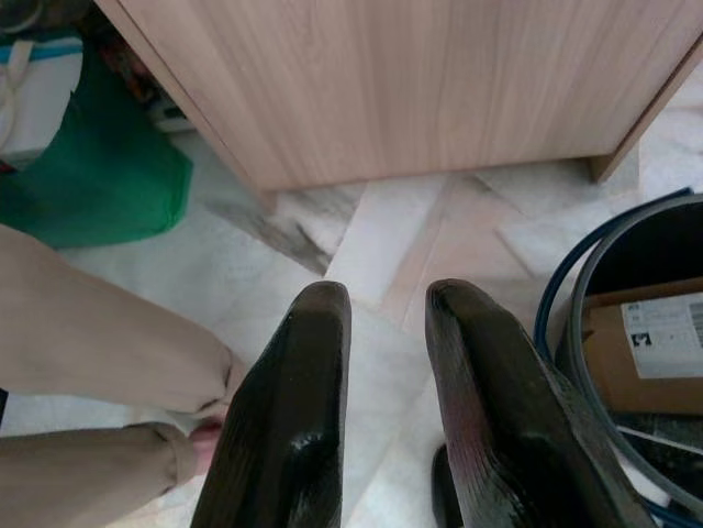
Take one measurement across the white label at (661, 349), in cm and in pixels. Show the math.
Physical span ≈ 9.0 cm
Edge pixels: (661, 299), (661, 377)
Span in the image = 377 − 299 = 78 px
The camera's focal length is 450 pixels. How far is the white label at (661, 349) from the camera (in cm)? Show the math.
Depth = focal length × physical span / span in the image = 450 × 9.0 / 78 = 51.9 cm
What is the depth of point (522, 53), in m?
0.458
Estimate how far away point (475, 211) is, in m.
0.753
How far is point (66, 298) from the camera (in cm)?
30.9
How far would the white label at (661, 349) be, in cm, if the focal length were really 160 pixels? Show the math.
Depth = focal length × physical span / span in the image = 160 × 9.0 / 78 = 18.5 cm
